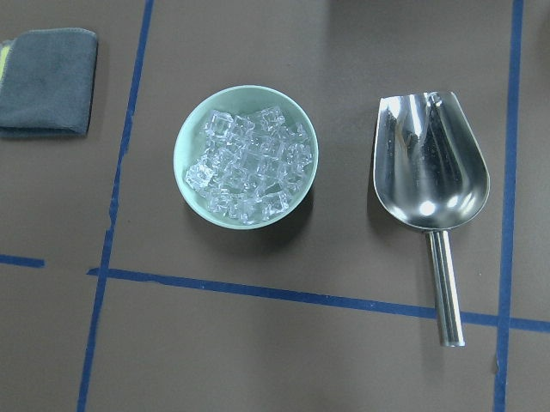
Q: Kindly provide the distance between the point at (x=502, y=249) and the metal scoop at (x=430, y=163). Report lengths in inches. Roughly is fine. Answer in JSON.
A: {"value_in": 4}
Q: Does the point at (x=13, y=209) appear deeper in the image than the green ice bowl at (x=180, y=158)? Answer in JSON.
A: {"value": true}
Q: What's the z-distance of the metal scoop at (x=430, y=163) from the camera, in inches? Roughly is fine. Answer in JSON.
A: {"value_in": 15}
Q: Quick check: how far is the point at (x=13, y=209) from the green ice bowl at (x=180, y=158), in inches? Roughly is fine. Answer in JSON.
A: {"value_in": 9}
